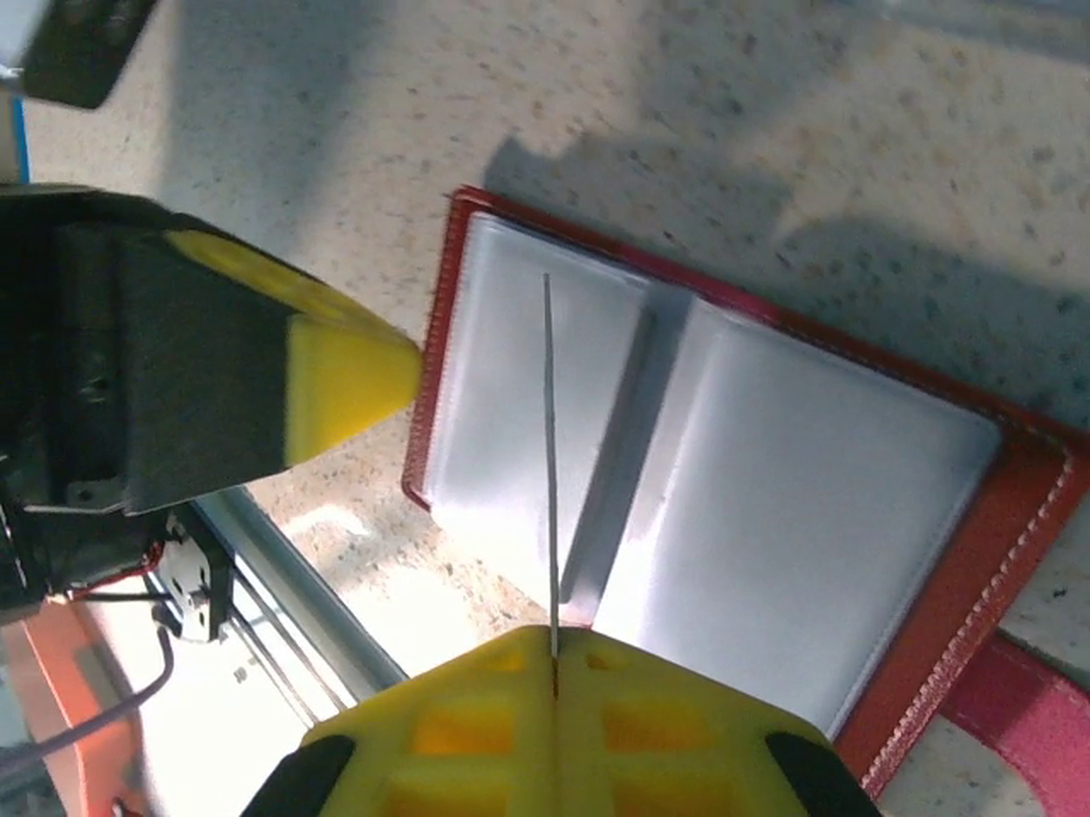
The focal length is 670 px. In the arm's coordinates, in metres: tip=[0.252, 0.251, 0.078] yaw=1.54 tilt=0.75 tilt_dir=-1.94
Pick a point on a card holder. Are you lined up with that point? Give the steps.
Card holder: at (804, 518)
Spot straight below the gripper: (758, 525)
Error right in the picture ≈ 0.010 m
Error up in the picture ≈ 0.004 m
Picture right, in the arm's axes = (cos(yaw), sin(yaw)) = (cos(1.54), sin(1.54)) = (0.031, 1.000)
Picture up, in the arm's axes = (-sin(yaw), cos(yaw)) = (-1.000, 0.031)
Move = error right · picture right + error up · picture up = 0.010 · (0.031, 1.000) + 0.004 · (-1.000, 0.031) = (-0.004, 0.010) m
New position = tip + move = (0.252, 0.251) + (-0.004, 0.010) = (0.248, 0.261) m
Length of the move = √((-0.004)² + 0.010²) = 0.011 m
Lined up (within 0.02 m)? 0.011 < 0.02, so yes
